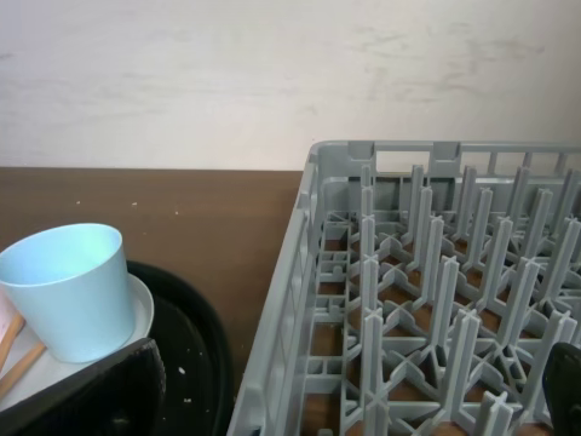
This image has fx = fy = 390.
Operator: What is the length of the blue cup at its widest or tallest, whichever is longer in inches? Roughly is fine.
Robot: 4 inches
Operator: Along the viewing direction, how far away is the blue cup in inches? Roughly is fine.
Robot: 10 inches
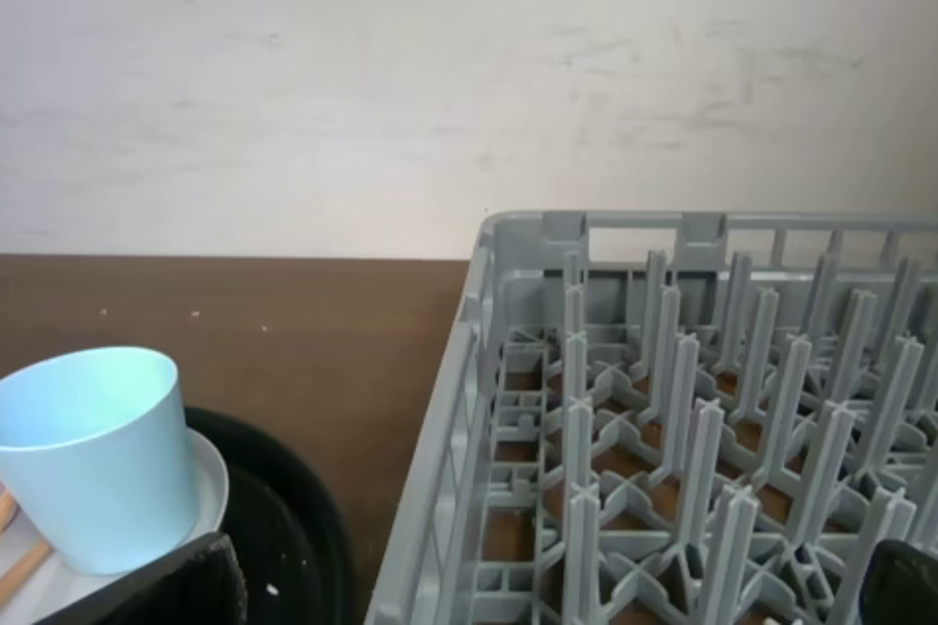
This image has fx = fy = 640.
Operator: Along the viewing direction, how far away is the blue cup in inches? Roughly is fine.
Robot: 11 inches
